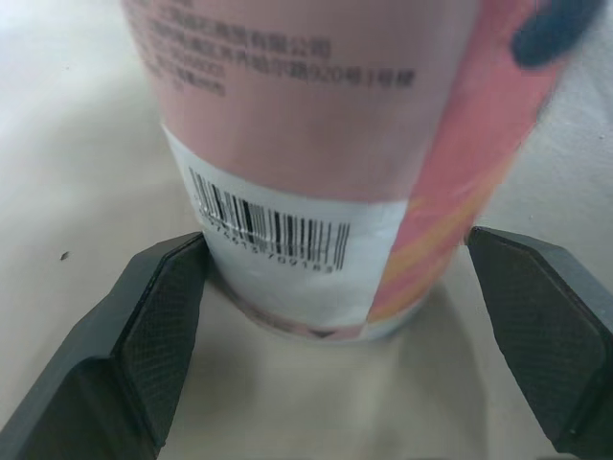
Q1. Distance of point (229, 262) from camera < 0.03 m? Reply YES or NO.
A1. NO

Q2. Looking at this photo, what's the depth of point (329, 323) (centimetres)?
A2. Looks like 7.9 cm.

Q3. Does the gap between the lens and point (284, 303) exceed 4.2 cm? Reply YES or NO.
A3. YES

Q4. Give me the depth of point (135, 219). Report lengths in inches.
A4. 4.1 in, roughly.

